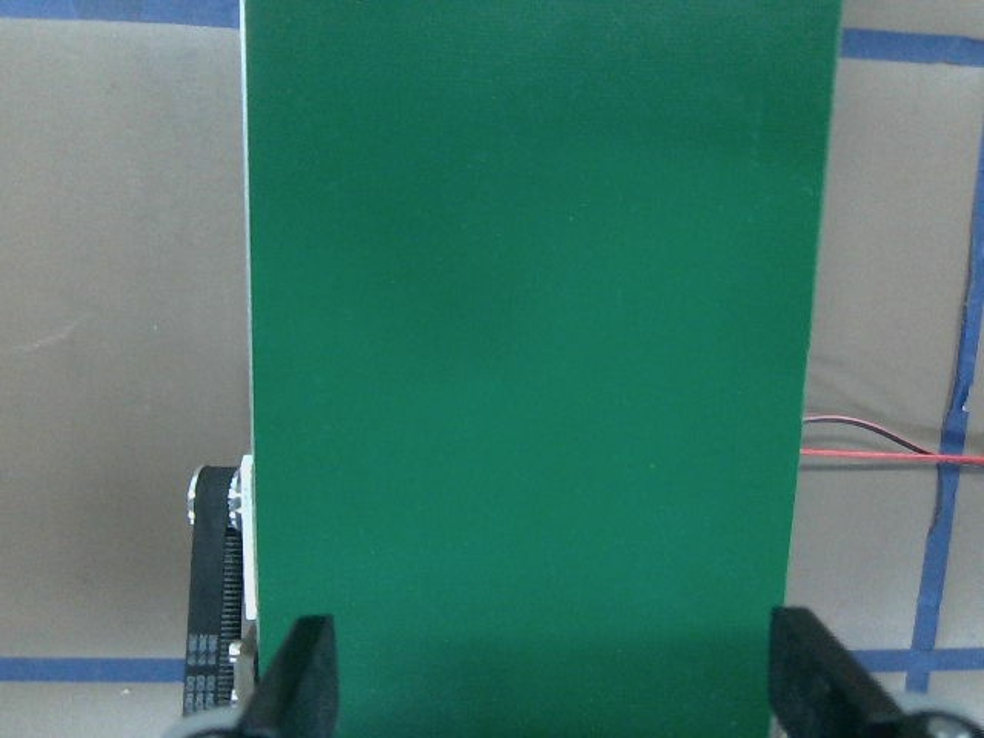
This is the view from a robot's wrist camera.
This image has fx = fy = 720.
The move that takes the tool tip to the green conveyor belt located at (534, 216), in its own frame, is 2 millimeters left, 94 millimeters up and 34 millimeters forward.
